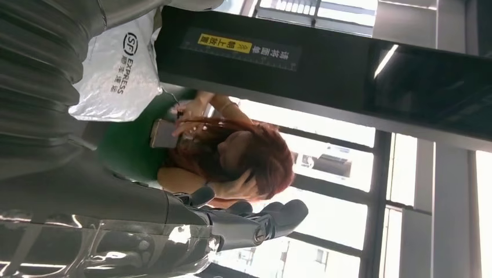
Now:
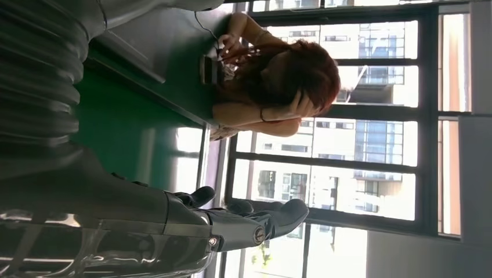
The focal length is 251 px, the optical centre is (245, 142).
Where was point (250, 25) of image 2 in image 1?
[220, 95]
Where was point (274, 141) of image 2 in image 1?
hidden
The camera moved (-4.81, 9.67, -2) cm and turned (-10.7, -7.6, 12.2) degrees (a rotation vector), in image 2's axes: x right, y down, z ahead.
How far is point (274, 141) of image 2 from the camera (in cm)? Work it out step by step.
Match in image 1: hidden, so can't triangulate
Depth by eye ≈ 347.7 cm
